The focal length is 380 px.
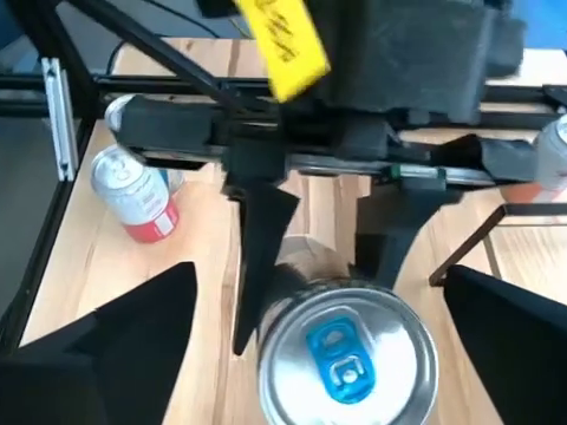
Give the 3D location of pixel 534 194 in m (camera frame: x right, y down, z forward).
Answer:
(0.315, -0.023, 0.468)

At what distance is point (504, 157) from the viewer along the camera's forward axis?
16.9 centimetres

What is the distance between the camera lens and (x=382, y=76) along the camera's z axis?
11.4 cm

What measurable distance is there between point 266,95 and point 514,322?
0.545 metres

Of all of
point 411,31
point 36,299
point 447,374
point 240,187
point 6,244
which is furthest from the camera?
point 6,244

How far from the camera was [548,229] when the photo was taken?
0.323 meters

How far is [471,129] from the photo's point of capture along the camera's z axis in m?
0.554

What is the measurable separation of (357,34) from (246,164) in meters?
0.065

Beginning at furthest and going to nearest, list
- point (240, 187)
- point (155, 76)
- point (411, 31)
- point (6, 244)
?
point (6, 244) > point (155, 76) > point (240, 187) > point (411, 31)

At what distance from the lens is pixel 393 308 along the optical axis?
0.434 feet

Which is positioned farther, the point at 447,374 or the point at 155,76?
the point at 155,76

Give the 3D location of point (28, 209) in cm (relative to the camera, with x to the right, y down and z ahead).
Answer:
(-97.8, -1.1, 148.9)

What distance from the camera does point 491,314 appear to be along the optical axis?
0.084m

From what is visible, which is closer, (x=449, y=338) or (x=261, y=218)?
(x=261, y=218)

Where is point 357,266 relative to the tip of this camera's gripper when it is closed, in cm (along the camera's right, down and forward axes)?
(2.4, 0.9, 8.5)

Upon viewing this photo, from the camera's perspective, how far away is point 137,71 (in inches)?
24.33

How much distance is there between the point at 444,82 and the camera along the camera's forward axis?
0.115 m

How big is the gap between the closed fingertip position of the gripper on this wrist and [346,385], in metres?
0.044

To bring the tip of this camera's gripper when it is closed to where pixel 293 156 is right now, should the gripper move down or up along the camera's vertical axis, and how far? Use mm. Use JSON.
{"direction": "up", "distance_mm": 43}

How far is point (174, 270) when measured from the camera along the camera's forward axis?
9.8 centimetres

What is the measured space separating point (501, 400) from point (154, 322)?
7.7 centimetres

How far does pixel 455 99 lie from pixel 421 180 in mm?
55

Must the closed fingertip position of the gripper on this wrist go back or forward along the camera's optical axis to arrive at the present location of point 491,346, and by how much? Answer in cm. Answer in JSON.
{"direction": "back", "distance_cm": 2.5}

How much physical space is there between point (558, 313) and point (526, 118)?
23.39 inches

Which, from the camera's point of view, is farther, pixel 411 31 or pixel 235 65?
pixel 235 65

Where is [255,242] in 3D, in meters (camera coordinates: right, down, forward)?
(-0.011, 0.012, 0.160)

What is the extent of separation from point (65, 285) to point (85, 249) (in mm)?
47
